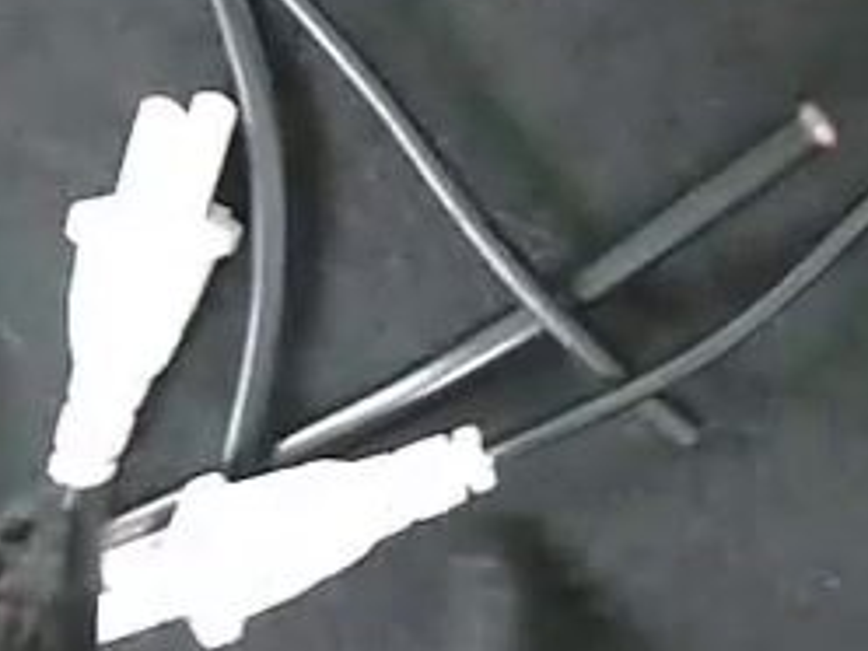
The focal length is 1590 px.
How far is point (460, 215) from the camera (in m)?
0.18
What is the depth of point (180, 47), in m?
0.20
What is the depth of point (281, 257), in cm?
19.8
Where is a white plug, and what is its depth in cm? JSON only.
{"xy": [148, 239], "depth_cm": 19.4}
